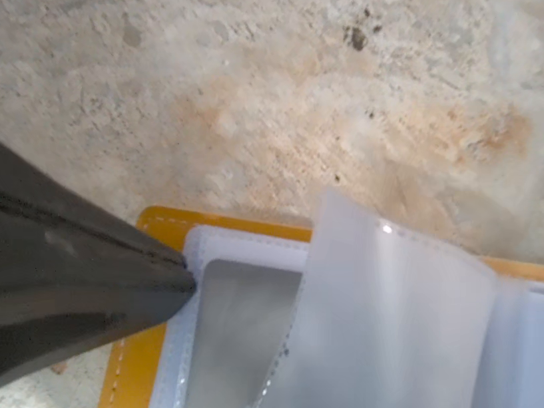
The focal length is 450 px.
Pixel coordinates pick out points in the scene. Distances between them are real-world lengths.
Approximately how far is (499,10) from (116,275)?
11.3 centimetres

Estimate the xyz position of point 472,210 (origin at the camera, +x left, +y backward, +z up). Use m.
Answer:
(-0.051, -0.110, -0.002)

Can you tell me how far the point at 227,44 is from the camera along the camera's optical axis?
124mm

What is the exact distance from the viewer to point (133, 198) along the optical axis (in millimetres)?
119

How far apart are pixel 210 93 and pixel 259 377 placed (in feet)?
0.225

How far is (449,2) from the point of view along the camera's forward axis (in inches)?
4.75

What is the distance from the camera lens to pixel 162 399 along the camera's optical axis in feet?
0.345

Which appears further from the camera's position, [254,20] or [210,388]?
[254,20]

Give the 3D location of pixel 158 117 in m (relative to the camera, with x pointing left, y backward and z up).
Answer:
(0.029, -0.122, 0.020)

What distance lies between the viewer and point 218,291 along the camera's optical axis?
0.108 meters

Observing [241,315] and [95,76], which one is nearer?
[241,315]

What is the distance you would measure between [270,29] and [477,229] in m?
0.073

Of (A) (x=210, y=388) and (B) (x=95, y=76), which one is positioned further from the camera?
(B) (x=95, y=76)

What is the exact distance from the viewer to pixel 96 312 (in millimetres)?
83

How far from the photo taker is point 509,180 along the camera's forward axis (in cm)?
11.0

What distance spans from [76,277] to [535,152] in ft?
0.354

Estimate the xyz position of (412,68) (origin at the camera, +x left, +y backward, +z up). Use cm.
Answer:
(-3.7, -11.8, 3.3)

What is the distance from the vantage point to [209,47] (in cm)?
12.5

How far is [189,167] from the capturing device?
11.9 centimetres

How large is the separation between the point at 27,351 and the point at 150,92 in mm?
66

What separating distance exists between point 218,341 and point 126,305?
0.087ft
